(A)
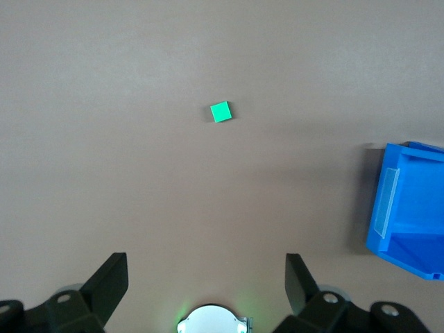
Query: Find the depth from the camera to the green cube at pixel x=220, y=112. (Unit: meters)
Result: 0.546
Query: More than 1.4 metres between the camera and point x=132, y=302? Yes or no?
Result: No
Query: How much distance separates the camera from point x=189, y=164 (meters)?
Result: 0.611
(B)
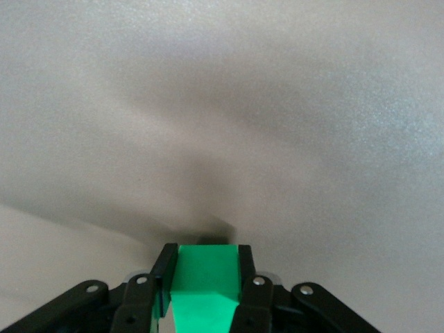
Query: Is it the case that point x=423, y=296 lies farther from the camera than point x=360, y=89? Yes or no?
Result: Yes
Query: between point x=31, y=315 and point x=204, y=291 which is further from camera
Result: point x=204, y=291
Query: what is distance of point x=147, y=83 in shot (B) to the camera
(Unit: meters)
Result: 0.128
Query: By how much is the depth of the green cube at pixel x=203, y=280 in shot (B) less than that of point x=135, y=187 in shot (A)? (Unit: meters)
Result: 0.493
